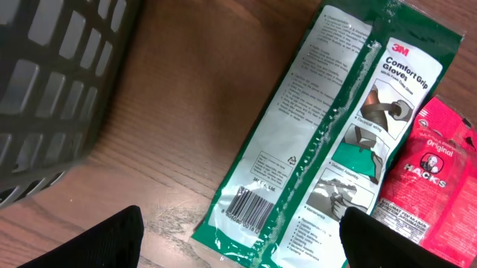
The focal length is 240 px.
Input: From the viewpoint of someone looking back toward the camera, is the red snack bag at (426, 208) on their right or left?
Output: left
Input: Which direction, left or right, in the camera's frame, would you tell someone to slide the green glove package so it sits level with the gripper side to side?
Output: left
Input: Compared with panning left, does panning the camera right carry less or more chance of the green glove package blocking the middle of the view?
Output: more
